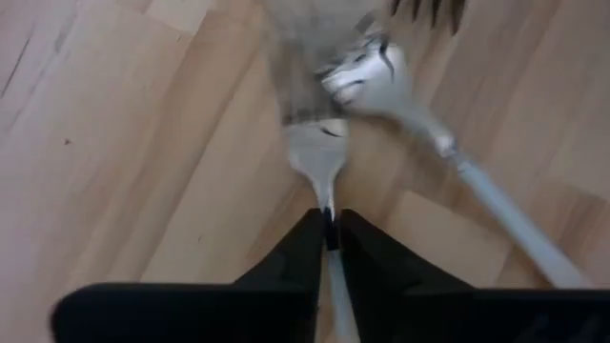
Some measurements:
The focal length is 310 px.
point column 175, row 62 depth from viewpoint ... 10.3 cm
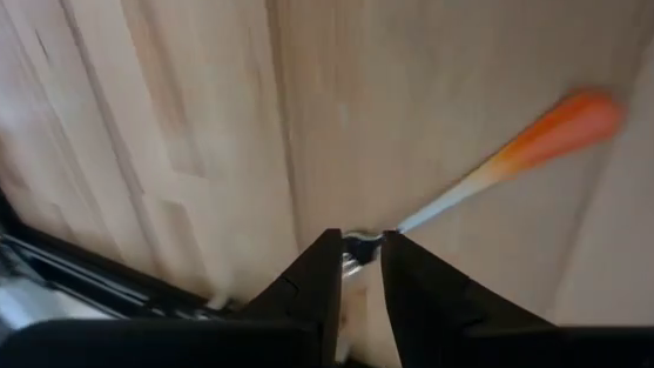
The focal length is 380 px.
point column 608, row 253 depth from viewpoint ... 15.3 cm
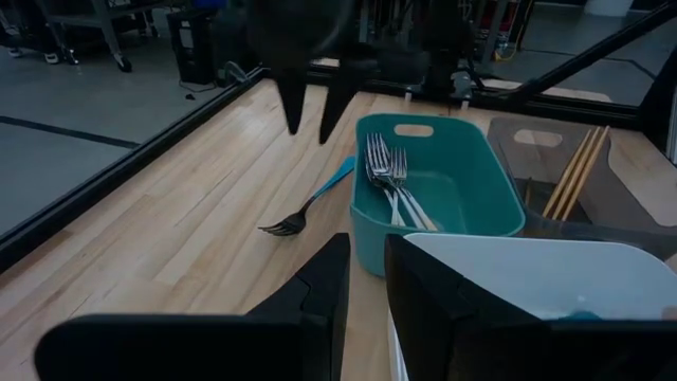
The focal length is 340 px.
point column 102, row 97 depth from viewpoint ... 265.3 cm
